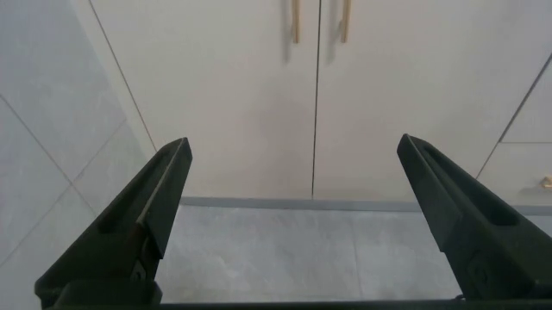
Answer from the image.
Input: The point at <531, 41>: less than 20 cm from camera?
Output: Nope
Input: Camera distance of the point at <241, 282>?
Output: ~75.0 cm
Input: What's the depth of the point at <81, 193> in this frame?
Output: ~52.1 cm
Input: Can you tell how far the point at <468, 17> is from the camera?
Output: ~44.7 cm
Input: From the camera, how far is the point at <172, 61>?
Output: ~54.5 cm
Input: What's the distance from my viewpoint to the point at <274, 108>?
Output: ~60.1 cm
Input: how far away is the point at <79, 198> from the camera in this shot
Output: ~51.9 cm
